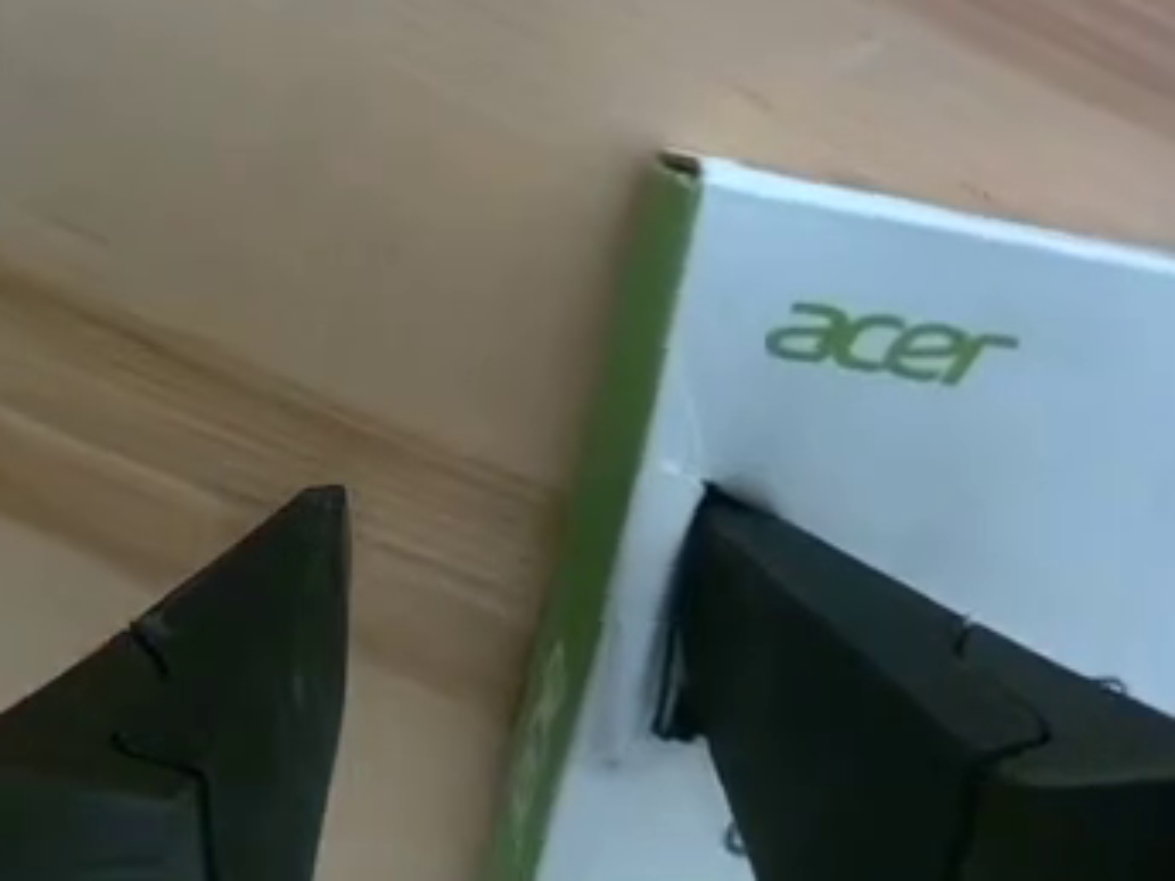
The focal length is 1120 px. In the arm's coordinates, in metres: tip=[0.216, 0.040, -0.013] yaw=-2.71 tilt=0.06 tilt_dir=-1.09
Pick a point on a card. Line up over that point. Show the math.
Card: pixel (1057, 503)
Going straight down, the gripper lands at: (541, 549)
Gap right in the image ~ 0.049 m
Gap up in the image ~ 0.006 m
Image right, in the arm's axes = (cos(yaw), sin(yaw)) = (cos(-2.71), sin(-2.71)) = (-0.908, -0.418)
Image up, in the arm's axes = (-sin(yaw), cos(yaw)) = (0.418, -0.908)
Move = gap right * image right + gap up * image up = 0.049 * (-0.908, -0.418) + 0.006 * (0.418, -0.908) = (-0.042, -0.026) m
Target = tip + move = (0.216, 0.040) + (-0.042, -0.026) = (0.174, 0.014) m
Distance to move = sqrt((-0.042)**2 + (-0.026)**2) = 0.049 m
Already lined up (within 0.02 m)? 0.049 >= 0.02, so no
